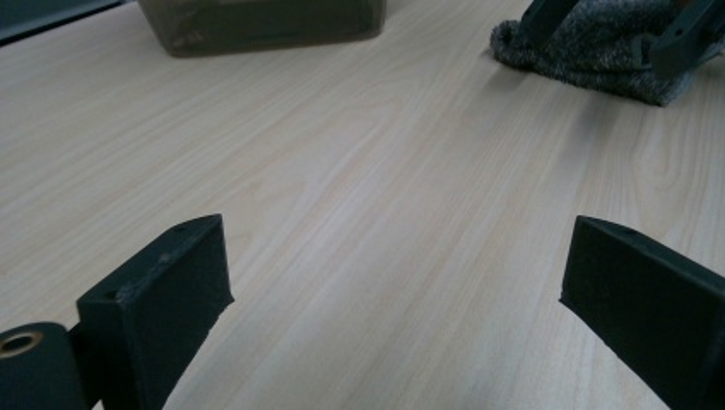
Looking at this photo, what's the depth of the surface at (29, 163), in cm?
About 22.9 centimeters

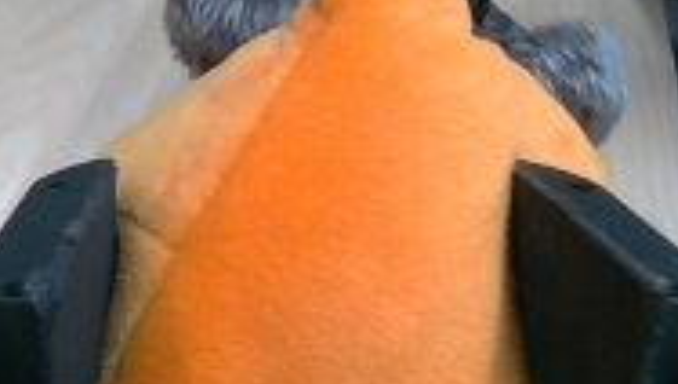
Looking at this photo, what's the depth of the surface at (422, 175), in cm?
About 9.7 centimeters

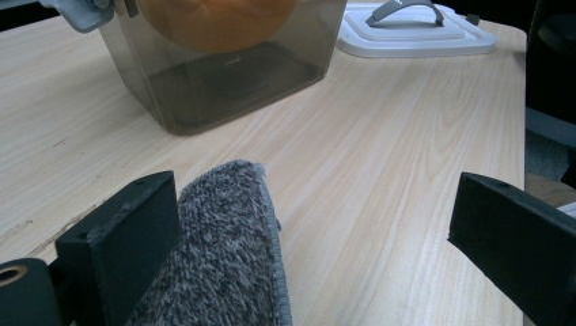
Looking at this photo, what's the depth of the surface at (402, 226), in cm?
About 20.6 centimeters

